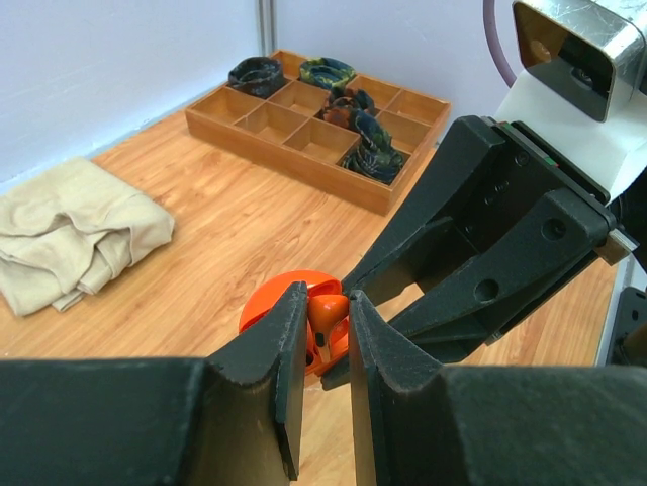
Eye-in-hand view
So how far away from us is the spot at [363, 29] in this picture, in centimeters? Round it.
Approx. 70 cm.
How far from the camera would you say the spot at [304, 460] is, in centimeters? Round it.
Approx. 34 cm.
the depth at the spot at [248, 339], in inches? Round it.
Approx. 4 in.
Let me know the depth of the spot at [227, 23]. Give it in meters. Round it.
Approx. 0.72 m.
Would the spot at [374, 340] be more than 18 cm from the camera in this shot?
No.
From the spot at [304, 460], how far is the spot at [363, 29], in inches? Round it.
Approx. 27 in.
